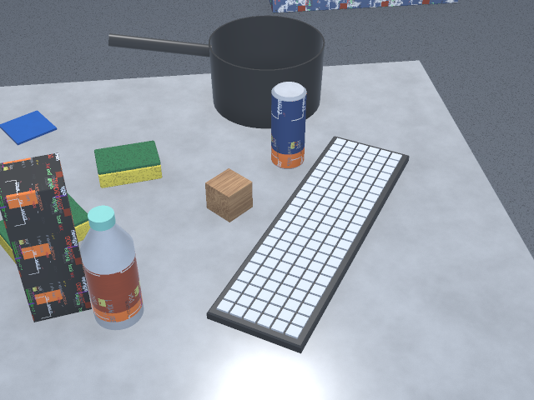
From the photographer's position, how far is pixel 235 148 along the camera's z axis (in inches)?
48.51

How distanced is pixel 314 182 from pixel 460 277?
26.7 cm

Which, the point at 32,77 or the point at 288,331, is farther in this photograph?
the point at 32,77

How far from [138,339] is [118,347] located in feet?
0.082

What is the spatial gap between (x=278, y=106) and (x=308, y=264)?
25.8cm

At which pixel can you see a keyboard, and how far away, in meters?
(309, 245), 1.026 meters

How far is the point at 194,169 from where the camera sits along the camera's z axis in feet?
3.898

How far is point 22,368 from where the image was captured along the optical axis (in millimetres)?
886

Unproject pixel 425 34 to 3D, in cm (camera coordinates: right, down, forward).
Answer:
(68.2, -71.1, 319.6)

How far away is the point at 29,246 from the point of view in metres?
0.865

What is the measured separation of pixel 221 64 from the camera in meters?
1.233

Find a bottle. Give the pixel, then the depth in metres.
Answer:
(111, 271), 0.867 metres

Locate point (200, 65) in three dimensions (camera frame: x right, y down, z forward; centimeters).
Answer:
(-26.6, -54.1, 299.2)

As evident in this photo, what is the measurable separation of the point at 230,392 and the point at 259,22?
74.1 centimetres

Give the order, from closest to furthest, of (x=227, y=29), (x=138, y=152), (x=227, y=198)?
(x=227, y=198)
(x=138, y=152)
(x=227, y=29)

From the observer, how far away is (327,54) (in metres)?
3.060

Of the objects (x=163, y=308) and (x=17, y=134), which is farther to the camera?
(x=17, y=134)

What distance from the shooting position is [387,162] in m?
1.173

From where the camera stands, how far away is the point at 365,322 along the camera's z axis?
940mm
